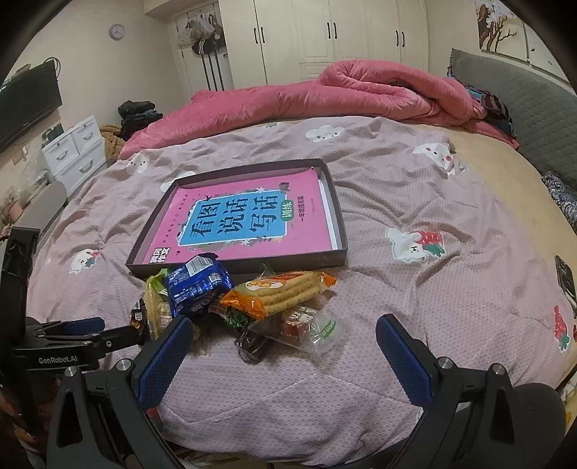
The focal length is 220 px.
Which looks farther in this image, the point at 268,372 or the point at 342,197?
the point at 342,197

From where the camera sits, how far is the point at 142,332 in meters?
0.19

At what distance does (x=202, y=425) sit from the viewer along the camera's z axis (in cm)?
15.5

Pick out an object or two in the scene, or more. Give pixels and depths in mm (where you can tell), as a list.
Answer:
- wall screen (29,104)
- rolled pink blanket (378,90): 674 mm
- mauve quilt (414,223): 287 mm
- pink book (245,223): 321 mm
- clear-wrapped sweet (310,330)
- grey headboard (533,104)

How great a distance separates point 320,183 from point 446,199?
229mm

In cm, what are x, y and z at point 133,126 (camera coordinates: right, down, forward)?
(-137.3, -113.6, 140.0)

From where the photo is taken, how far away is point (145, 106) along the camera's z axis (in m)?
1.52

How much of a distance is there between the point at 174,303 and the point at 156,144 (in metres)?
0.71

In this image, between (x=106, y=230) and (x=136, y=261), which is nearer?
(x=136, y=261)

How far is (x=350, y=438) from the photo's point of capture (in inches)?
5.34

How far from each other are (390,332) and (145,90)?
3079 millimetres

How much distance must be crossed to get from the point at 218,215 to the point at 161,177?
9.85 inches

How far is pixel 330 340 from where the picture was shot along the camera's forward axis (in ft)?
0.62

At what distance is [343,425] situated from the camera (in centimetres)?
14.3

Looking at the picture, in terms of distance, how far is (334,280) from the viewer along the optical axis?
22.3 cm

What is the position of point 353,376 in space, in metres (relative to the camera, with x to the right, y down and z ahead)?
(0.059, 0.109, 0.167)

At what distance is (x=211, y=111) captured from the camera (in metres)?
0.68

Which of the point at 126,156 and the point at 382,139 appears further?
the point at 126,156
